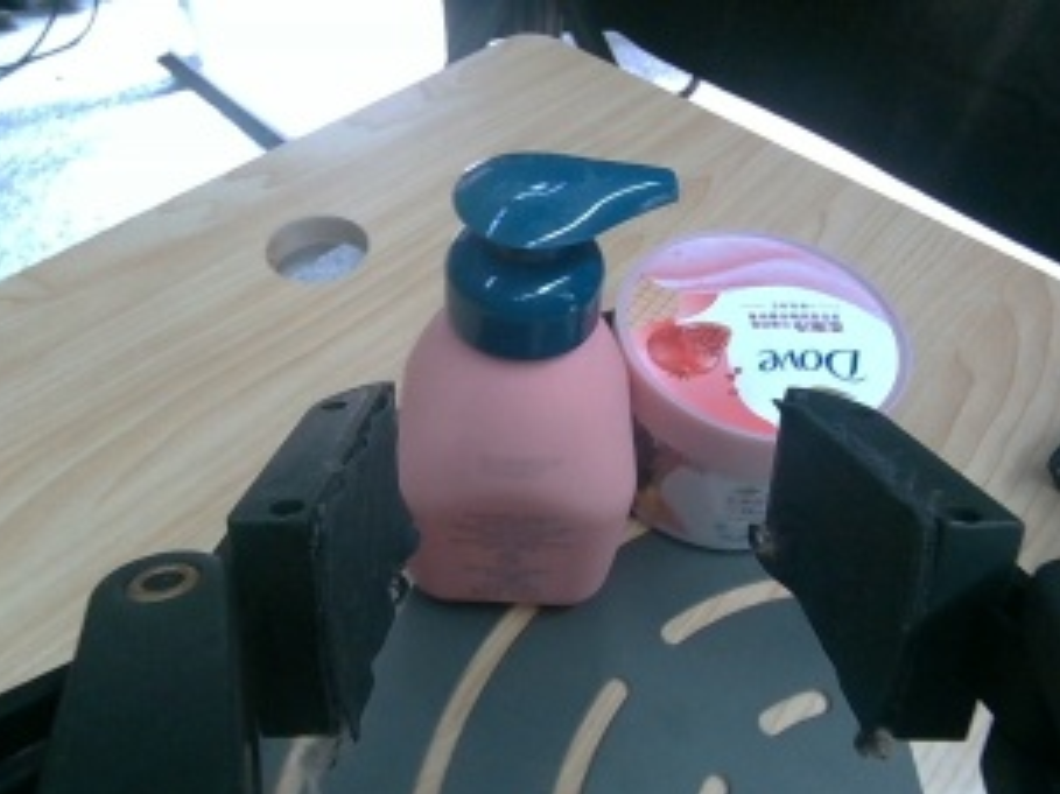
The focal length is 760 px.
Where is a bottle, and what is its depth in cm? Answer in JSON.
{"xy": [516, 403], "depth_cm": 18.6}
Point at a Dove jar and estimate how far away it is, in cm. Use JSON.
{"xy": [750, 320], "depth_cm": 25.0}
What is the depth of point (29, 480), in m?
0.286
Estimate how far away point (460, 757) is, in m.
0.231
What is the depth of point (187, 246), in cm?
37.1
